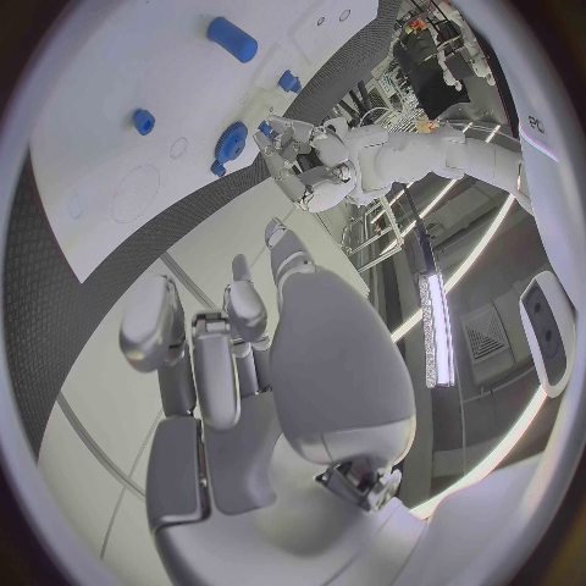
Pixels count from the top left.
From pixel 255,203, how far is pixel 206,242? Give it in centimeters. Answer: ~41.6 cm
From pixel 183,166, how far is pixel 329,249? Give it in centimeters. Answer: ~128.0 cm
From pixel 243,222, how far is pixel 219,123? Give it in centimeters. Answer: ~93.0 cm
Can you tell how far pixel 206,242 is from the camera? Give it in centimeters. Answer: ~92.6 cm
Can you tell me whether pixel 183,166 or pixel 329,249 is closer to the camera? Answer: pixel 183,166
